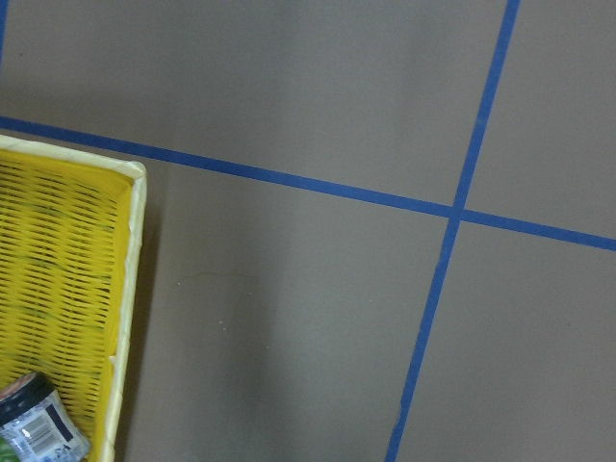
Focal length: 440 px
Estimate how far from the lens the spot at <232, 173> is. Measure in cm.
37.7 cm.
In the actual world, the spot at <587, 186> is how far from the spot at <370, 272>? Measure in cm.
20.1 cm.
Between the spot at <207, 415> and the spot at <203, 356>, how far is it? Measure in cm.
5.8 cm.
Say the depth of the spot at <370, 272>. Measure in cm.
39.4 cm.
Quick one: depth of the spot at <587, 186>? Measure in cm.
38.2 cm.
